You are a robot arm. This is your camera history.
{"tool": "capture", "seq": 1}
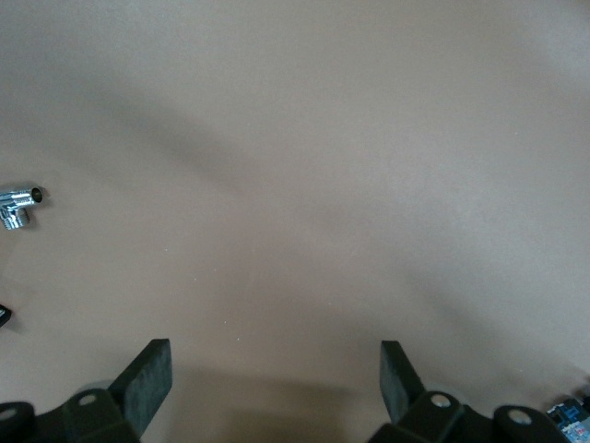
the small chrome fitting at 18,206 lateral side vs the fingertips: left
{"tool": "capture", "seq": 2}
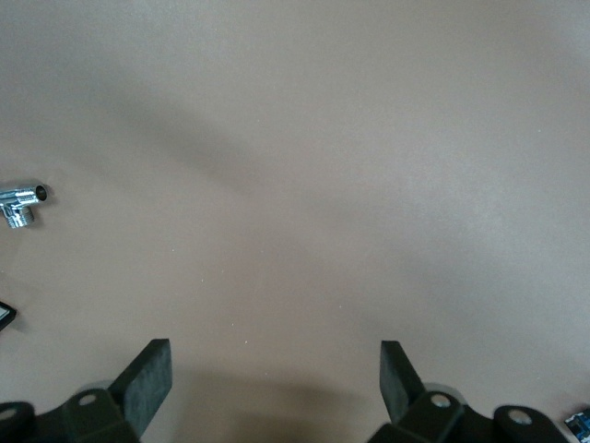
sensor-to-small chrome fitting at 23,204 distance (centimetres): 32.1
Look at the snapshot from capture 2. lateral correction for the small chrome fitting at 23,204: left
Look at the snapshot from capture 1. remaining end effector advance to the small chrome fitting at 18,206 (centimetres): 16.9
